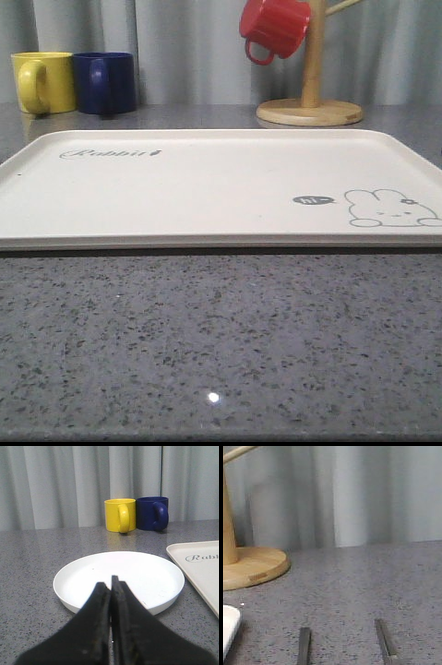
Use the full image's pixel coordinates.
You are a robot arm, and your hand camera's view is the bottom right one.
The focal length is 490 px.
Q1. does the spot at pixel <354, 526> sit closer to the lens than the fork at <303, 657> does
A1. no

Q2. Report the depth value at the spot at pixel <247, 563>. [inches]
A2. 23.5 inches

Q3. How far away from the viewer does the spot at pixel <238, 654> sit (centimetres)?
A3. 38.8 centimetres

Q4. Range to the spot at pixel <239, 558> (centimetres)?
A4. 61.8 centimetres

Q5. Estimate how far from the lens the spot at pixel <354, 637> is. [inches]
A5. 15.9 inches

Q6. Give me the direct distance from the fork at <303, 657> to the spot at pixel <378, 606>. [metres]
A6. 0.116 metres

